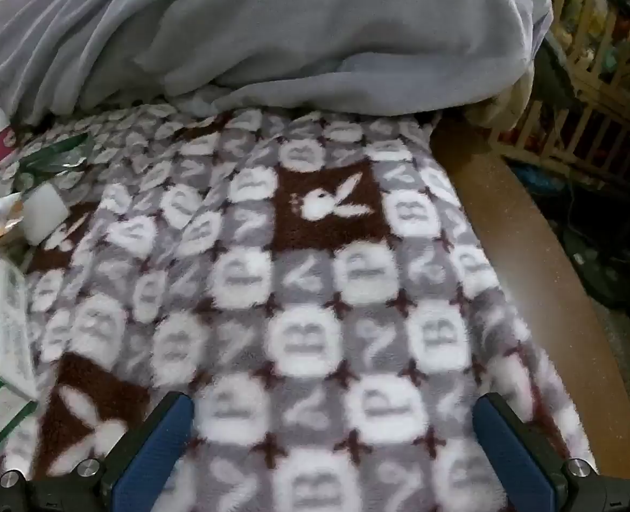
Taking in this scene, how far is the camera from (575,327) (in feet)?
0.403

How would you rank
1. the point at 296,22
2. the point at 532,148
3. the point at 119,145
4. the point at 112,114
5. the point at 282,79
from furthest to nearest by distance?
the point at 532,148, the point at 112,114, the point at 119,145, the point at 282,79, the point at 296,22

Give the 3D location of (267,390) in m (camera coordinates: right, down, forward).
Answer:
(-0.016, 0.043, 0.100)

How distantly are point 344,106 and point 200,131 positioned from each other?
10.2cm

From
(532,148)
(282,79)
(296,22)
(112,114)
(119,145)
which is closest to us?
(296,22)

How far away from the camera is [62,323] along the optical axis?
12.6 cm

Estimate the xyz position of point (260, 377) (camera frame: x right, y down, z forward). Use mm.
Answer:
(-18, 39, 103)

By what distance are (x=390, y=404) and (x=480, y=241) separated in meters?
0.100

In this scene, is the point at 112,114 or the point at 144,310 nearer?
the point at 144,310

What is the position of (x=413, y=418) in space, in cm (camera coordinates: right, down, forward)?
(3.1, 5.1, 9.3)

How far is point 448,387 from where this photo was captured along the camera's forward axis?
0.100 m

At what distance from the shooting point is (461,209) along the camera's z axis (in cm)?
16.2

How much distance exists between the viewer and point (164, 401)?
0.088 meters

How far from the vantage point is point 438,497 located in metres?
0.072

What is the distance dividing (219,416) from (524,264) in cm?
15.6

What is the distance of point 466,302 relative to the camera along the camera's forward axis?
4.66 inches

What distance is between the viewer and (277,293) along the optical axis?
0.410ft

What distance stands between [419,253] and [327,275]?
3.9 centimetres

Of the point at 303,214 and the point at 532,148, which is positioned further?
the point at 532,148

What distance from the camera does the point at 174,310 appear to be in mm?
123

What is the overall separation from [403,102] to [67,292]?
8.52 inches

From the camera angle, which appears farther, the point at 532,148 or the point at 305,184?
the point at 532,148
